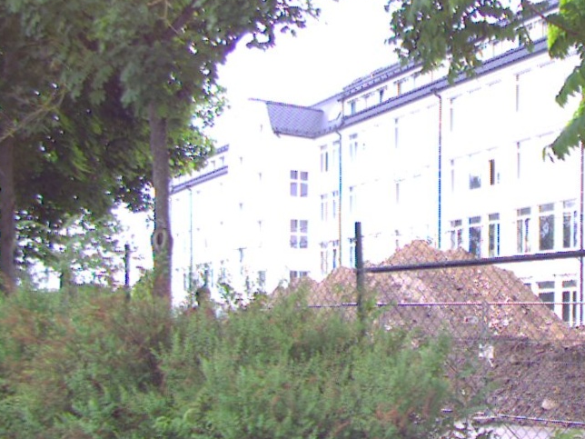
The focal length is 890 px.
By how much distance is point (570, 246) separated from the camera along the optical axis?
4.70 metres

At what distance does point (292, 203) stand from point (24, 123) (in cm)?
6458

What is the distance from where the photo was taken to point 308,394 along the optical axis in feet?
16.9

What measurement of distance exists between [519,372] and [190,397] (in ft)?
39.5

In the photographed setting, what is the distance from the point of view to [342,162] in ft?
231

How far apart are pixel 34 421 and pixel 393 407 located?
2.69 metres

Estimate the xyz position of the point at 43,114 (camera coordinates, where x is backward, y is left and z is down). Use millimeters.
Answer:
(-10104, 2557, -1016)

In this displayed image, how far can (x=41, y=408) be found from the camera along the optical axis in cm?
605

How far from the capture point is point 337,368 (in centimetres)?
540

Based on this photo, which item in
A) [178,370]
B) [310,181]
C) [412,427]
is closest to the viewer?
[412,427]

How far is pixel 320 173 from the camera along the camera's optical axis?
73313mm

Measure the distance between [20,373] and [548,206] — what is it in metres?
46.4

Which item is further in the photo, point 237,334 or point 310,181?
point 310,181

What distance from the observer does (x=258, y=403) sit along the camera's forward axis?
16.1ft

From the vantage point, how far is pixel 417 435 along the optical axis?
489 centimetres

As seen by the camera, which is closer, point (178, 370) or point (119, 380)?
point (178, 370)

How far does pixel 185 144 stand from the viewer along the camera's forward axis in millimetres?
18558

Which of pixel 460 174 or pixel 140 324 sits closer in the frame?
pixel 140 324

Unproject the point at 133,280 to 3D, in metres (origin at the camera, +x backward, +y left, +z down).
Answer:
(-6.15, 1.03, 0.40)

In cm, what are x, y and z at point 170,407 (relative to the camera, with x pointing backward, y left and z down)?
(-547, 73, 109)

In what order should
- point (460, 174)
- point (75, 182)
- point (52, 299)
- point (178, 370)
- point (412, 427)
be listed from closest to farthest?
point (412, 427)
point (178, 370)
point (52, 299)
point (75, 182)
point (460, 174)

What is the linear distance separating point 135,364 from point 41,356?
24.9 inches

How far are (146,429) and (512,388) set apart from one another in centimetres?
1155
